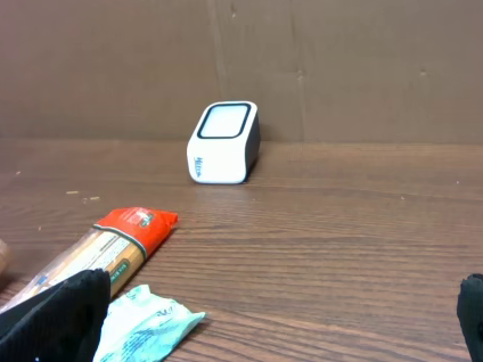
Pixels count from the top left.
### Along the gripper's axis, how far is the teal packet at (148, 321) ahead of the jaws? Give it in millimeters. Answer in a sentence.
Moving straight along its axis, the tool tip reaches the level of the teal packet at (148, 321) after 138 millimeters.

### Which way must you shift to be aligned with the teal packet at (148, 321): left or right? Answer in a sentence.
To line up with the teal packet at (148, 321), the gripper must shift left.

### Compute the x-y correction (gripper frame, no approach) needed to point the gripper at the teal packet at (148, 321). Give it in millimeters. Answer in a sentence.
To center the teal packet at (148, 321) on the tool axis, the gripper moves 108 millimeters to the left and 170 millimeters down.

